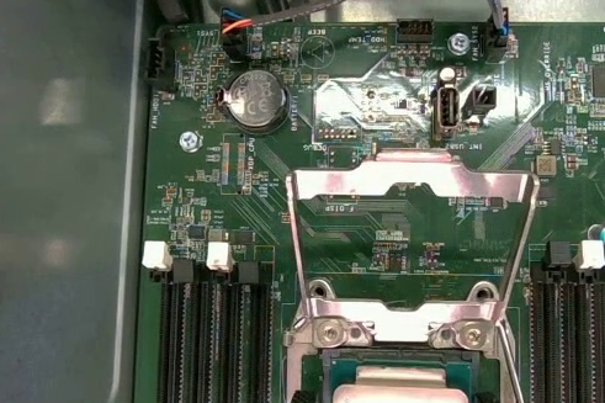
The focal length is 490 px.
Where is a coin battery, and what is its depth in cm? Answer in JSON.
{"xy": [256, 97], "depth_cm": 16.8}
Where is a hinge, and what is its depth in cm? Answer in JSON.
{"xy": [398, 333], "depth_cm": 15.8}
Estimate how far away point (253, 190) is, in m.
0.170
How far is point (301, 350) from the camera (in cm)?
16.2
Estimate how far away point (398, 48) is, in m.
0.174
